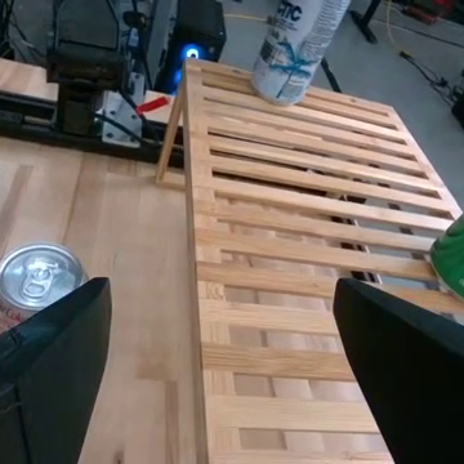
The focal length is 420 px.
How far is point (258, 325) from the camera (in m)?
0.234
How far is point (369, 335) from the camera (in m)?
0.090
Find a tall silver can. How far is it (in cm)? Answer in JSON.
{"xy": [304, 23], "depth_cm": 35.3}
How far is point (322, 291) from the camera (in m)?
0.263
